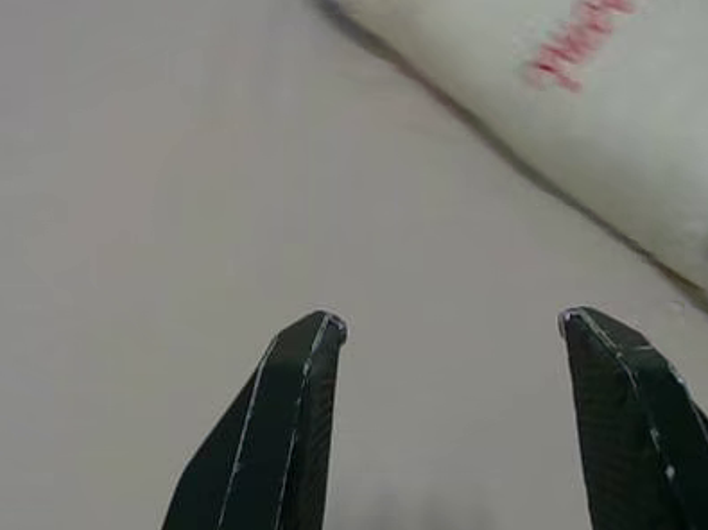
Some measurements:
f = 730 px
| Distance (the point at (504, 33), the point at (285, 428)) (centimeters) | 45.4 |
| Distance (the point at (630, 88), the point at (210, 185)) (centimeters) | 29.9 |
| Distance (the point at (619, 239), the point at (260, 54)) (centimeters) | 33.1 |
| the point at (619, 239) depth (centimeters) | 48.6 |
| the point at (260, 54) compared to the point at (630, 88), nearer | point at (630, 88) |
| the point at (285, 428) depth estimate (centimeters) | 8.1 |
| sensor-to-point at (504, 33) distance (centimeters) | 48.5 |
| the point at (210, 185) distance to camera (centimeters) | 54.1 |
